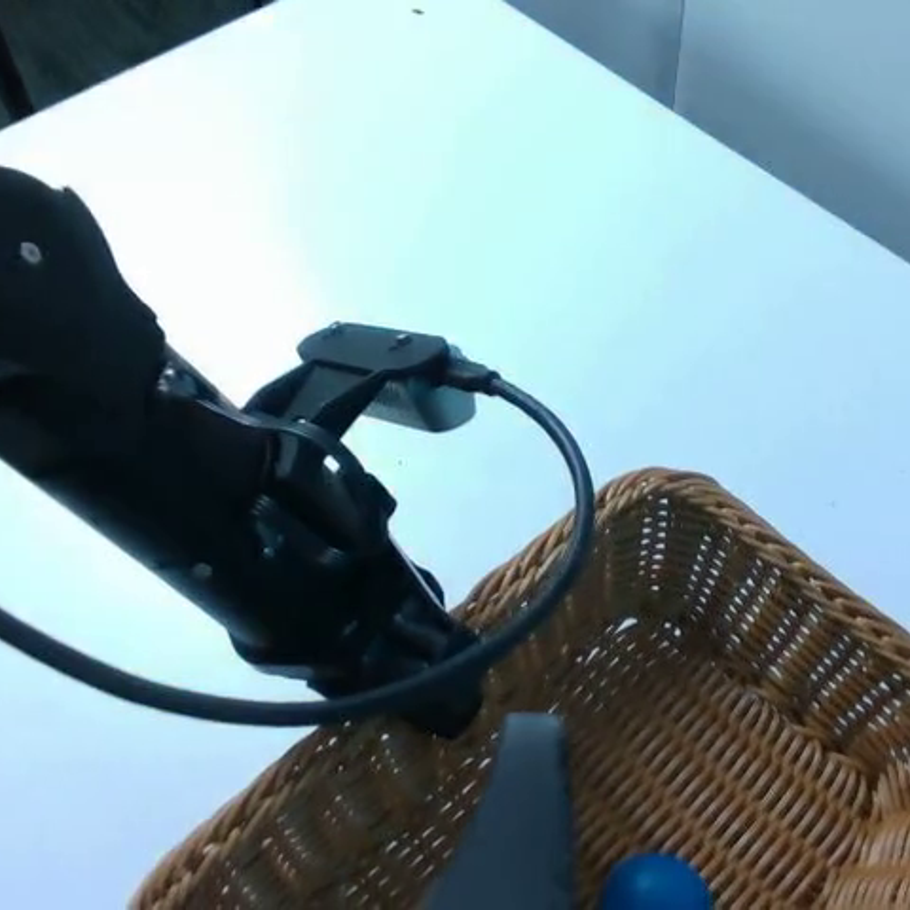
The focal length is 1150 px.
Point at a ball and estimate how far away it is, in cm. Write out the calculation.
Location: (653, 882)
Endpoints: (607, 881), (702, 881)
Size in the image = 702 - 607 = 95 px
Actual size: about 3.6 cm
Distance from the camera = focal length * actual size / size in the image = 1150 * 3.6 / 95 = 43.6 cm
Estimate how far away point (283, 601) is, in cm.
35.8
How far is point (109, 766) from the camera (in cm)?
50.6
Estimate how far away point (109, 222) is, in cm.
71.5
